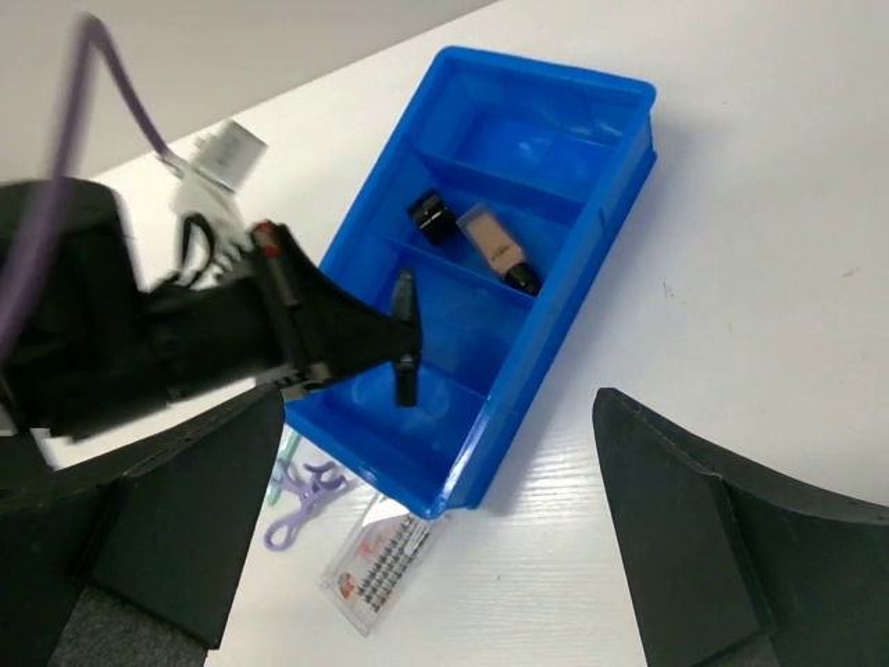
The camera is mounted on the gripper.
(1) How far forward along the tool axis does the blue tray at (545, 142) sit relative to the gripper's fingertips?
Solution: 37.4 cm
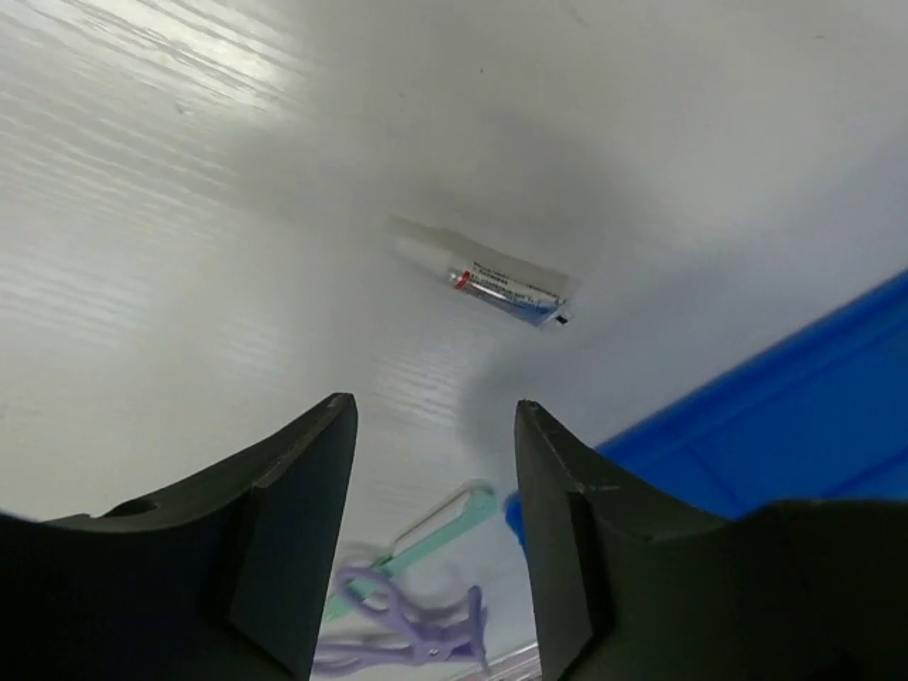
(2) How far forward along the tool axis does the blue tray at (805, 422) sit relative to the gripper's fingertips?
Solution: 3.0 cm
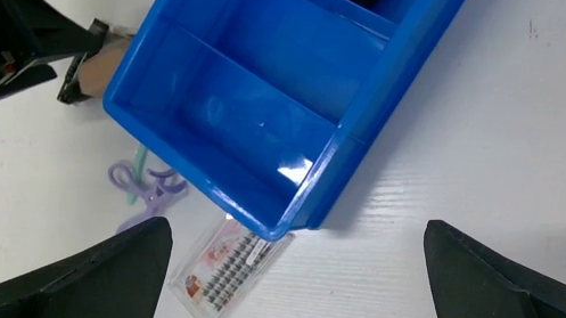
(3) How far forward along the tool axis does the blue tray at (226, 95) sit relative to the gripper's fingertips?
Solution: 24.2 cm
